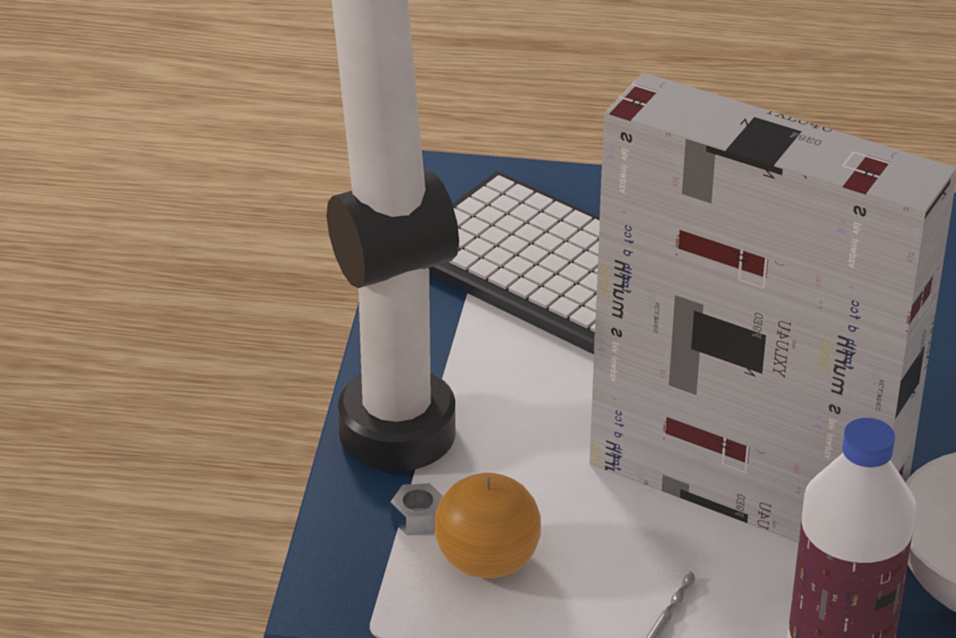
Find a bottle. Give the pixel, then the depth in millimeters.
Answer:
[854,542], 1423 millimeters

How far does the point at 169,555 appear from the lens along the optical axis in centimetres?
248.9

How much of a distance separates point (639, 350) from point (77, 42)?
6.112ft

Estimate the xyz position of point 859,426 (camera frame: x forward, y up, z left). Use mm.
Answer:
(1419, -64, -227)

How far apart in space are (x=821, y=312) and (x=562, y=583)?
254 millimetres

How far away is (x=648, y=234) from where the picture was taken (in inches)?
59.65

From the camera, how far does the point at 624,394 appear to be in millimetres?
1606

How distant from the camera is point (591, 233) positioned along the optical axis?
1.846m

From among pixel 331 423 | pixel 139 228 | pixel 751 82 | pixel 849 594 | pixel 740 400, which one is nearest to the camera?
pixel 849 594

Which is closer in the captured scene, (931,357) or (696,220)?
(696,220)

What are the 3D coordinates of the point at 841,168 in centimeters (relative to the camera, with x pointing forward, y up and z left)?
(143.1, 9.0, -21.8)

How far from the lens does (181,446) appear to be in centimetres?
262.3

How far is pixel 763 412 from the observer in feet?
5.084

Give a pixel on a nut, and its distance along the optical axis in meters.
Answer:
[413,500], 1.621 meters

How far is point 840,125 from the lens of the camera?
10.226 ft

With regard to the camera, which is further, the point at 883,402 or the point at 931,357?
the point at 931,357

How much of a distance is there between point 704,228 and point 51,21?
6.562ft

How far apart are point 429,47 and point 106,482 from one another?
94.1 cm

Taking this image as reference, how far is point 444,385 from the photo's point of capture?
167.3 cm
